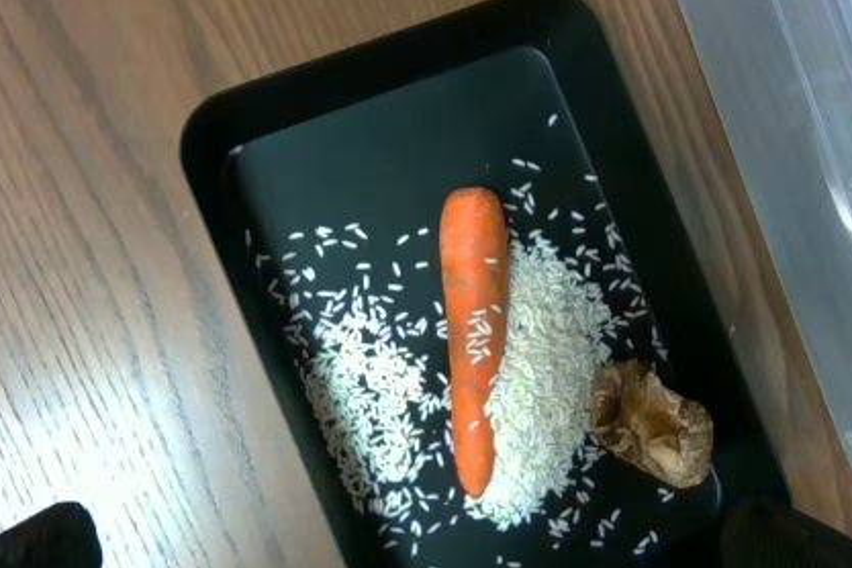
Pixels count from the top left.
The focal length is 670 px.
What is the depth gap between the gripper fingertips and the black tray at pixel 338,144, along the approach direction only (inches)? approximately 9.2 in
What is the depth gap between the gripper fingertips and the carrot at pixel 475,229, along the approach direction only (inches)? approximately 7.9 in
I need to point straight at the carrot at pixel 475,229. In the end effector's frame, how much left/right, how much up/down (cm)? 2.7 cm to the right, 2.7 cm down
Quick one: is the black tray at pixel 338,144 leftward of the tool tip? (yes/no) yes
